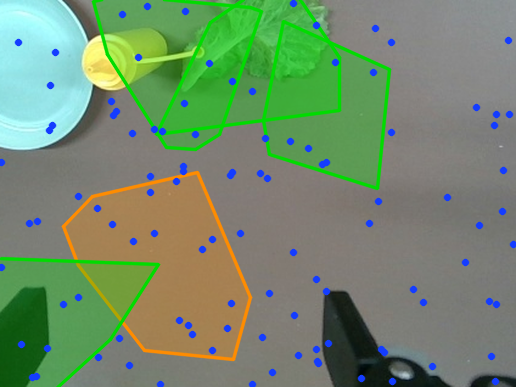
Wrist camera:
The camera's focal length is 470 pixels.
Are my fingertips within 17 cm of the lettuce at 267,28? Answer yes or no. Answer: no
